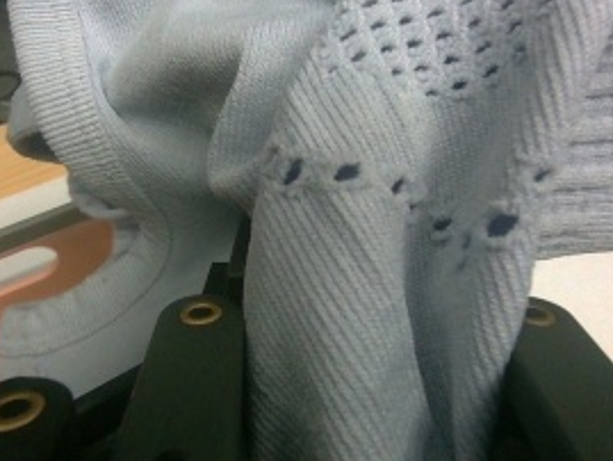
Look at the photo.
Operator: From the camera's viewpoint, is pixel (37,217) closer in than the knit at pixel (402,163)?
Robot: No.
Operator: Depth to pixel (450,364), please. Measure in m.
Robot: Approximately 0.073 meters.
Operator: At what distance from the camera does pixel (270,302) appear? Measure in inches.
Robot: Approximately 2.8 inches.
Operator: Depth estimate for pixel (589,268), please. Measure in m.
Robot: Approximately 0.347 meters.
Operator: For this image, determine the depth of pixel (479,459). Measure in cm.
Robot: Approximately 7.2 centimeters.
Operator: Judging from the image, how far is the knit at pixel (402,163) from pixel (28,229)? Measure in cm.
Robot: Approximately 20.2 centimeters.
